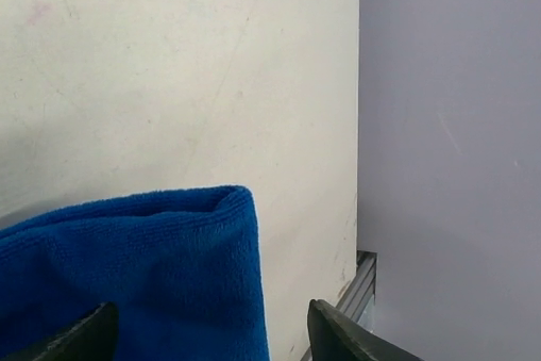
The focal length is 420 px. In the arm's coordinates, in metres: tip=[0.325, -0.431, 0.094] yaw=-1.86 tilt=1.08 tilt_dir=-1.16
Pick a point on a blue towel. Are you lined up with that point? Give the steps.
Blue towel: pixel (171, 255)
Going straight down, the gripper lands at: (181, 295)
Gap right in the image ≈ -0.006 m
Gap up in the image ≈ 0.017 m
Image right, in the arm's axes = (cos(yaw), sin(yaw)) = (cos(-1.86), sin(-1.86)) = (-0.285, -0.958)
Image up, in the arm's axes = (-sin(yaw), cos(yaw)) = (0.958, -0.285)
Move = gap right * image right + gap up * image up = -0.006 * (-0.285, -0.958) + 0.017 * (0.958, -0.285) = (0.018, 0.001) m
New position = tip + move = (0.325, -0.431) + (0.018, 0.001) = (0.343, -0.430) m
Length of the move = sqrt(0.018^2 + 0.001^2) = 0.018 m
Lined up (within 0.02 m)? 0.018 < 0.02, so yes
